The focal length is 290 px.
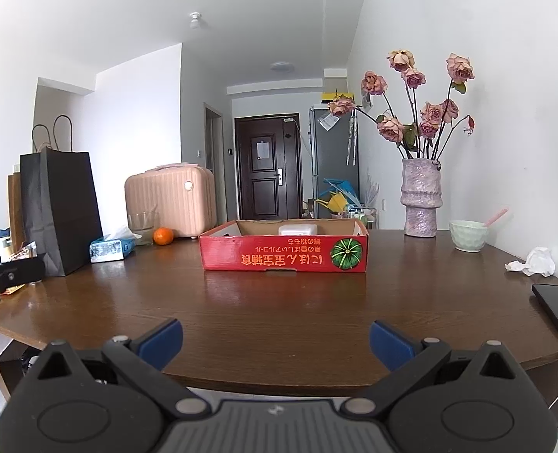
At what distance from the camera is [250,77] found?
4229mm

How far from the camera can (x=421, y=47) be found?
1.022 metres

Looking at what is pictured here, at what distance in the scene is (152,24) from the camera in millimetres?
2225

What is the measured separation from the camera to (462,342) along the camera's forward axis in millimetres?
252

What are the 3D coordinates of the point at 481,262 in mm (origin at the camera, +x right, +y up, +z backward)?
(451, -69, -522)

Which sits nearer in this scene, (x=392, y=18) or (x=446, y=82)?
(x=446, y=82)

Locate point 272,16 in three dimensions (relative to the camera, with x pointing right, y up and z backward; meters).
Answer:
(-0.066, 2.190, -2.396)

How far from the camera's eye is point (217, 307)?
389 millimetres

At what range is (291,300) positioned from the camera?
15.98 inches

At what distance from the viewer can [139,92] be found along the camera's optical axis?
2.925 metres

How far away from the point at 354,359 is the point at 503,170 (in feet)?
2.332

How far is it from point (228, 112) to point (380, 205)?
358.9 centimetres

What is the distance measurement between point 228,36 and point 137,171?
1.910m

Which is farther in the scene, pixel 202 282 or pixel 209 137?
pixel 209 137

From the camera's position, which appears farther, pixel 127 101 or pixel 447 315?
pixel 127 101

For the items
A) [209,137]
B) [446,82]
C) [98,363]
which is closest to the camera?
[98,363]

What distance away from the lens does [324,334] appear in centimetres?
30.6

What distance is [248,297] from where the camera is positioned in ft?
1.383

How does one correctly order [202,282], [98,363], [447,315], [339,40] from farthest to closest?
1. [339,40]
2. [202,282]
3. [447,315]
4. [98,363]

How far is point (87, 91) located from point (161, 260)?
3.725 m

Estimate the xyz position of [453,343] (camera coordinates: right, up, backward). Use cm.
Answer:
(19.3, -12.3, -25.5)

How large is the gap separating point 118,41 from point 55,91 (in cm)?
164.4

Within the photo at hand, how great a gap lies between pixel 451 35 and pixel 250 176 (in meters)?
4.590
